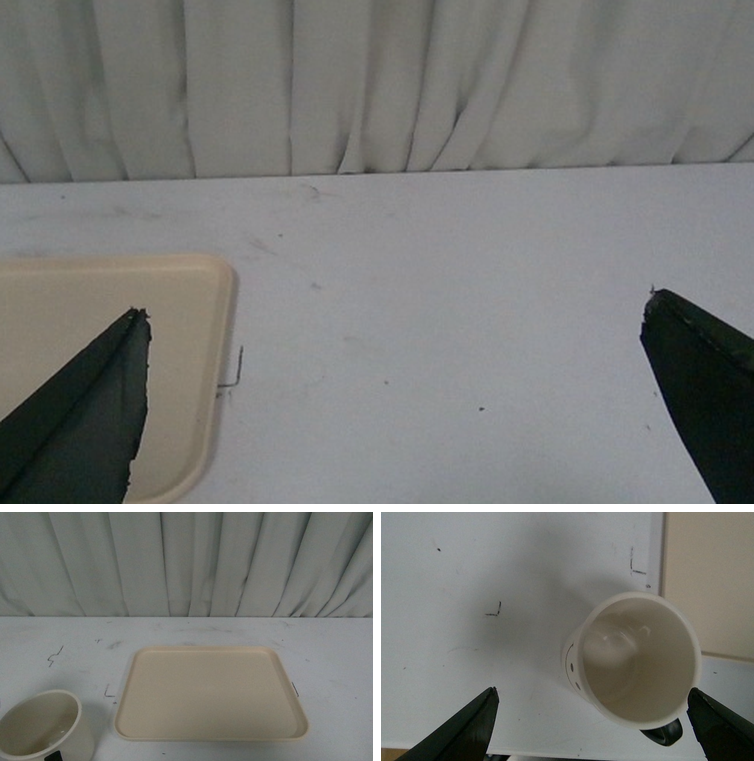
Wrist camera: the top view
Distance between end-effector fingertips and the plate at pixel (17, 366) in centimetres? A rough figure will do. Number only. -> 41
